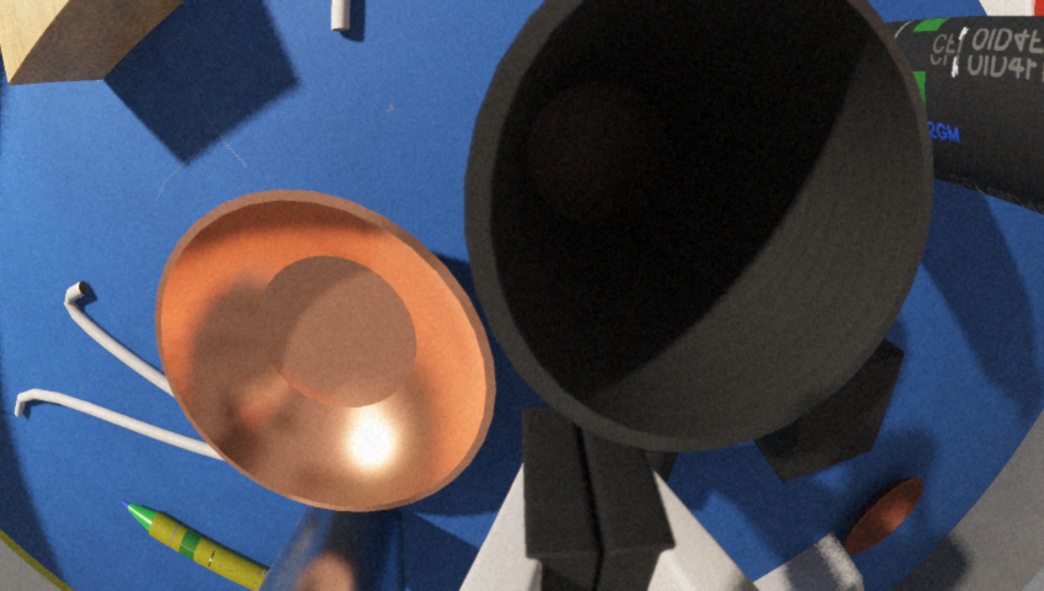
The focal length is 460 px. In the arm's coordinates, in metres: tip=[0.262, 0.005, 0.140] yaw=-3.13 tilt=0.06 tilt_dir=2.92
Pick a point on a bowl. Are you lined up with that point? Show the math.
Bowl: pixel (324, 351)
Spot straight below the gripper: (539, 310)
Error right in the image ≈ -0.081 m
Error up in the image ≈ -0.012 m
Image right, in the arm's axes = (cos(yaw), sin(yaw)) = (cos(-3.13), sin(-3.13)) = (-1.000, -0.012)
Image up, in the arm's axes = (-sin(yaw), cos(yaw)) = (0.012, -1.000)
Move = error right × image right + error up × image up = -0.081 × (-1.000, -0.012) + (-0.012) × (0.012, -1.000) = (0.081, 0.013) m
Goal = tip + move = (0.262, 0.005) + (0.081, 0.013) = (0.343, 0.018) m
Distance to move = √(0.081² + 0.013²) = 0.082 m
Lined up (within 0.02 m)? 0.082 ≥ 0.02, so no
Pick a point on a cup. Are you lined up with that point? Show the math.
Cup: pixel (696, 209)
Spot straight below the gripper: (539, 310)
Error right in the image ≈ 0.044 m
Error up in the image ≈ 0.043 m
Image right, in the arm's axes = (cos(yaw), sin(yaw)) = (cos(-3.13), sin(-3.13)) = (-1.000, -0.012)
Image up, in the arm's axes = (-sin(yaw), cos(yaw)) = (0.012, -1.000)
Move = error right × image right + error up × image up = 0.044 × (-1.000, -0.012) + 0.043 × (0.012, -1.000) = (-0.043, -0.044) m
Goal = tip + move = (0.262, 0.005) + (-0.043, -0.044) = (0.219, -0.039) m
Distance to move = √((-0.043)² + (-0.044)²) = 0.062 m
Lined up (within 0.02 m)? 0.062 ≥ 0.02, so no
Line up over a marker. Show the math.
Marker: pixel (200, 547)
Spot straight below the gripper: (539, 310)
Error right in the image ≈ -0.202 m
Error up in the image ≈ -0.147 m
Image right, in the arm's axes = (cos(yaw), sin(yaw)) = (cos(-3.13), sin(-3.13)) = (-1.000, -0.012)
Image up, in the arm's axes = (-sin(yaw), cos(yaw)) = (0.012, -1.000)
Move = error right × image right + error up × image up = -0.202 × (-1.000, -0.012) + (-0.147) × (0.012, -1.000) = (0.200, 0.149) m
Goal = tip + move = (0.262, 0.005) + (0.200, 0.149) = (0.462, 0.154) m
Distance to move = √(0.200² + 0.149²) = 0.249 m
Lined up already (within 0.02 m)? 0.249 ≥ 0.02, so no
